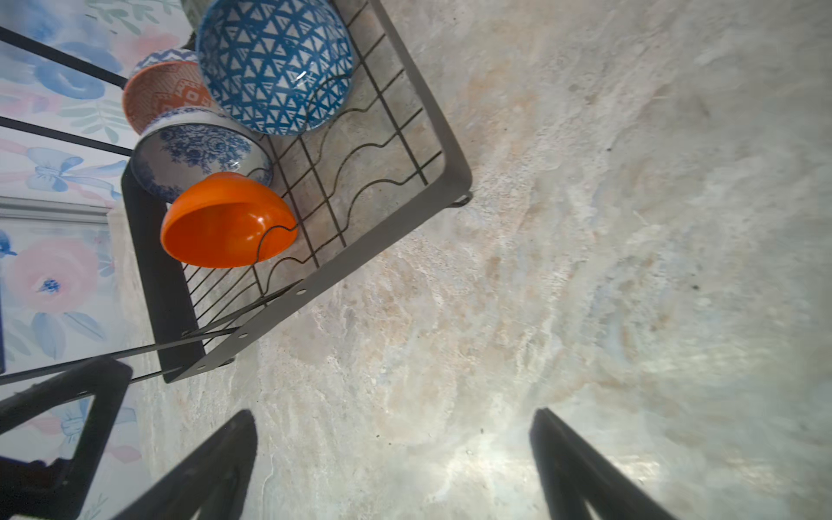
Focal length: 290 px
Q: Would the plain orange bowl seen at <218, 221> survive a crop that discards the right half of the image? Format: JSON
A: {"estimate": "yes"}
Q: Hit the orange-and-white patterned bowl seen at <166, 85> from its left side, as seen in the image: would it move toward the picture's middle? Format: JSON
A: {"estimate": "yes"}
